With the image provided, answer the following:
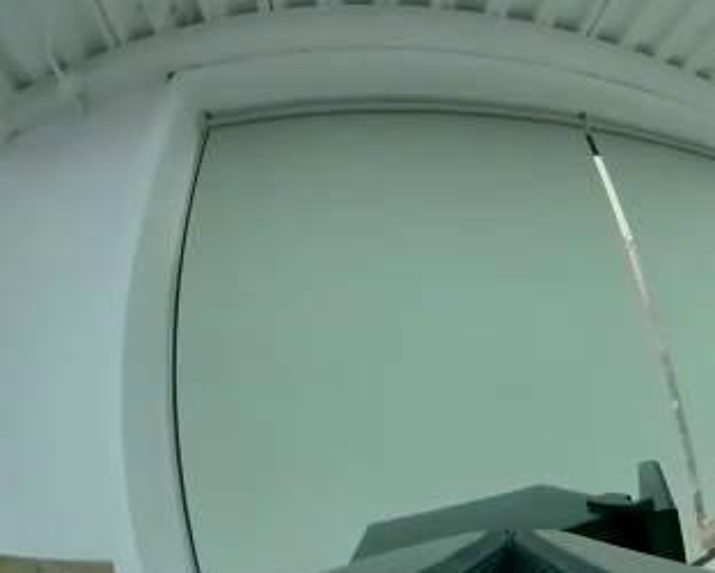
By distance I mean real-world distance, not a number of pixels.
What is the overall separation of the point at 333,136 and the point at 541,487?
4.654 ft

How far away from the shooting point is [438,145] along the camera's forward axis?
1.39 meters

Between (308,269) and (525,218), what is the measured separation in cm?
80.7

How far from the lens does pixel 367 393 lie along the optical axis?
3.338 feet

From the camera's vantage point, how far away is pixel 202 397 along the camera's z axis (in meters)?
1.07

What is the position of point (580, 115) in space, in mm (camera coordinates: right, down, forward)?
(1009, -915, 1441)

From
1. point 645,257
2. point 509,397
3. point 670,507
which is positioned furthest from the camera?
point 645,257

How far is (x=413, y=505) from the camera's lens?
867mm

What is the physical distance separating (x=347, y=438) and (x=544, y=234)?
1.00 meters

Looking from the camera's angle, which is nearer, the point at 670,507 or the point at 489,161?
the point at 670,507

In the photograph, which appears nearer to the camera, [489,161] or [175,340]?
[175,340]

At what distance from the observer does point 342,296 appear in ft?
3.77

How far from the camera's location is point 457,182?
4.291ft

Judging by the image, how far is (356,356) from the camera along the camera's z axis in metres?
1.07

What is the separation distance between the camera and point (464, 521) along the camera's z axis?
432 millimetres

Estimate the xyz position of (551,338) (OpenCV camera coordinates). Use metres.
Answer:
(0.635, 0.158, 1.022)

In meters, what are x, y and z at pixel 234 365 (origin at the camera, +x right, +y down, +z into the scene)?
(-0.382, 0.227, 1.098)

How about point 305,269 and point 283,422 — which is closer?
point 283,422

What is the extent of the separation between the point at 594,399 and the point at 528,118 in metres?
1.30

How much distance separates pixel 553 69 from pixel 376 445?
5.531 feet

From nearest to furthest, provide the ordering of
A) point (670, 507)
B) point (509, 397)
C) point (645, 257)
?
1. point (670, 507)
2. point (509, 397)
3. point (645, 257)

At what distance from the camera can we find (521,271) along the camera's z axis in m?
1.13

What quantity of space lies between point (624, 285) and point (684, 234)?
54.6 centimetres
